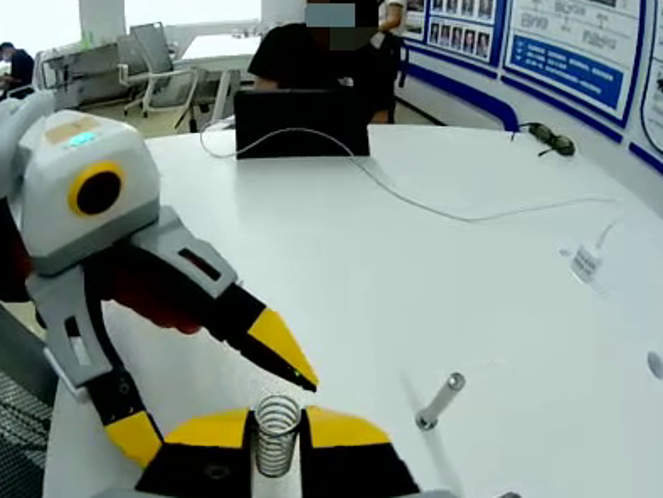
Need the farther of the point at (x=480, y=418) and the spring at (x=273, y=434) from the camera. the point at (x=480, y=418)
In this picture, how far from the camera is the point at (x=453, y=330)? 30.7 centimeters
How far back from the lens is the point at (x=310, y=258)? 36.7 centimeters
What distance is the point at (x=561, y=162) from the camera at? 75.5 centimeters
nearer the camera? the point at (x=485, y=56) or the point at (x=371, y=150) the point at (x=371, y=150)
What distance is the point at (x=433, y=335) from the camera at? 30.0 centimeters
